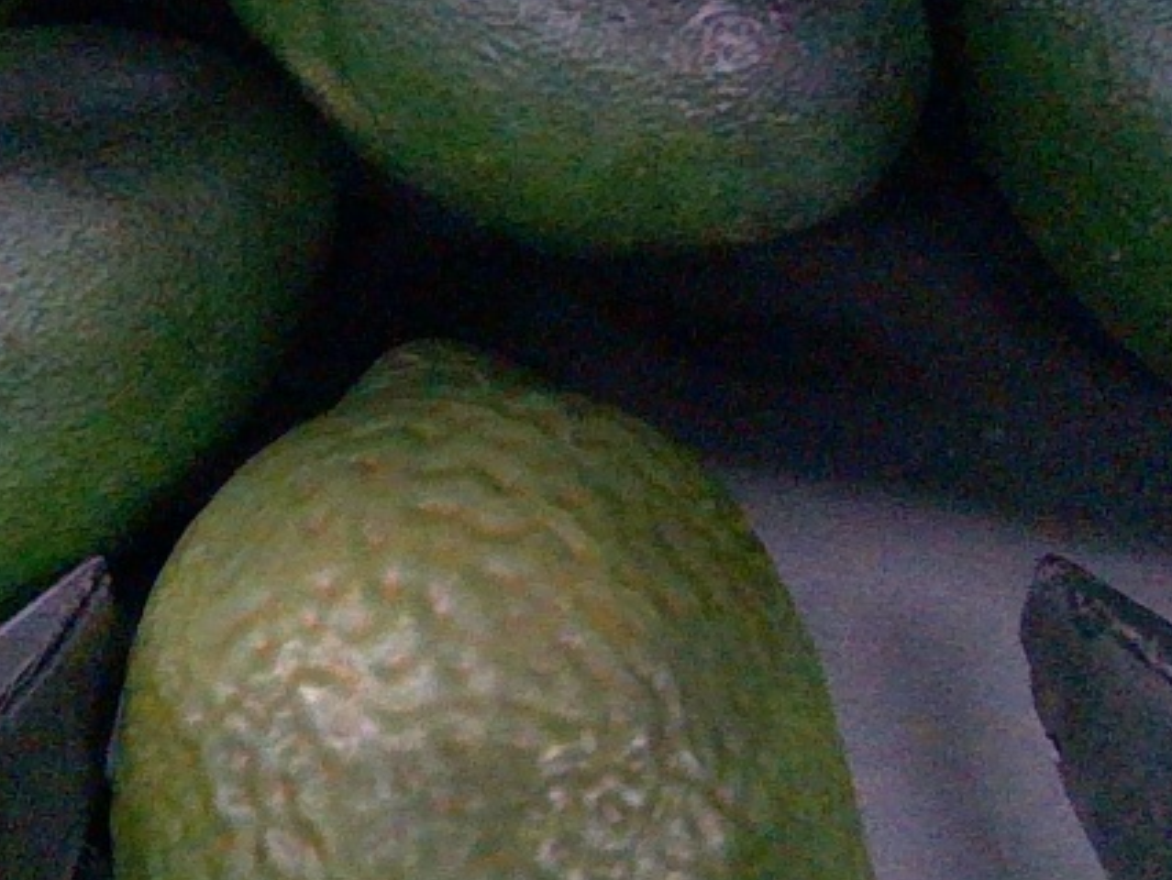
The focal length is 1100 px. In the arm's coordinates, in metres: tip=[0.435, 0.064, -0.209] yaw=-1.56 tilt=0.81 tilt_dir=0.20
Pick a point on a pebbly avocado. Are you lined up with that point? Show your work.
Pebbly avocado: pixel (488, 691)
Where the gripper would land if lowered straight down: (546, 591)
Offset right in the image: about -0.001 m
Offset up in the image: about -0.008 m
Image right, in the arm's axes = (cos(yaw), sin(yaw)) = (cos(-1.56), sin(-1.56)) = (0.011, -1.000)
Image up, in the arm's axes = (-sin(yaw), cos(yaw)) = (1.000, 0.011)
Move = offset right * image right + offset up * image up = -0.001 * (0.011, -1.000) + (-0.008) * (1.000, 0.011) = (-0.008, 0.001) m
Goal = tip + move = (0.435, 0.064) + (-0.008, 0.001) = (0.427, 0.065) m
Distance to move = sqrt((-0.008)^2 + 0.001^2) = 0.008 m
Lined up (within 0.02 m)? 0.008 < 0.02, so yes
